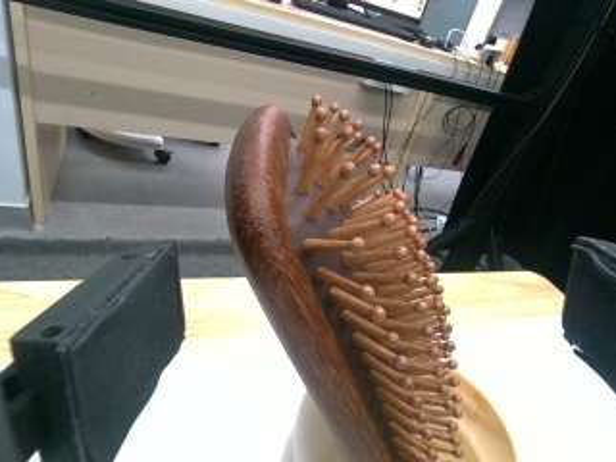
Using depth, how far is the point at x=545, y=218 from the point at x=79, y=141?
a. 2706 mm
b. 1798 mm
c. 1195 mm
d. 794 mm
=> b
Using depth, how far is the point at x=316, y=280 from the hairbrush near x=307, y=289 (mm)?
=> 6 mm
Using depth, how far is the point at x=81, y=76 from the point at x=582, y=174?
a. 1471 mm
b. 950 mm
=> a
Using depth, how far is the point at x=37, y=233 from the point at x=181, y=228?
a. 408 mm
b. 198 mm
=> a
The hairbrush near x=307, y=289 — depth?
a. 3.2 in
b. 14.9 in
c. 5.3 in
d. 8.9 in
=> a
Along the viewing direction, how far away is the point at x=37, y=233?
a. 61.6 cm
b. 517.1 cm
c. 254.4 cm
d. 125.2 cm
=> d
